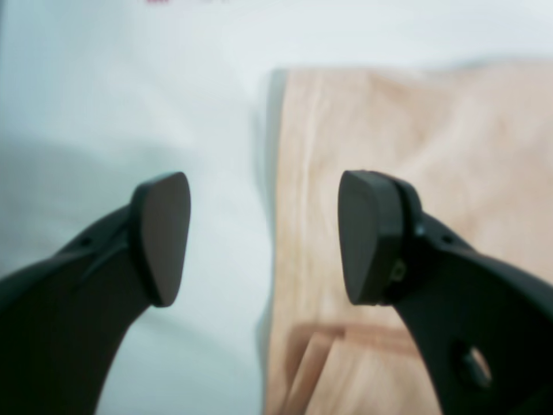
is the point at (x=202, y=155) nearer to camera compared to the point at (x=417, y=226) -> no
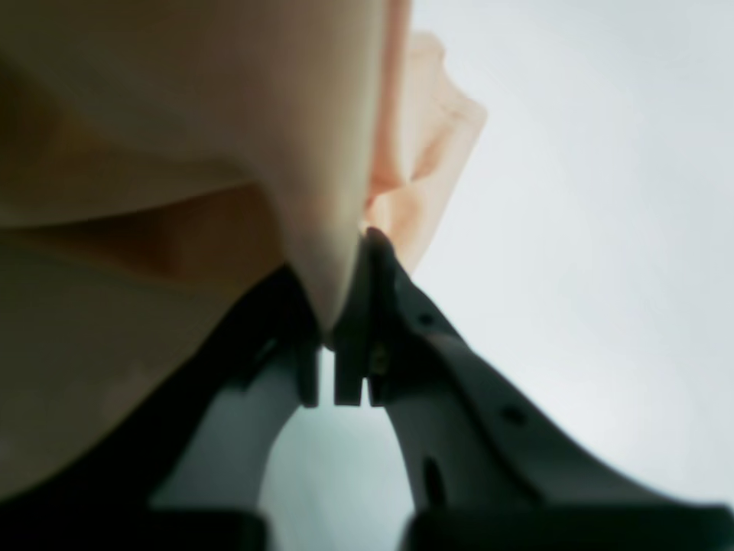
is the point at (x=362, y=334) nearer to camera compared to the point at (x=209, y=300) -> yes
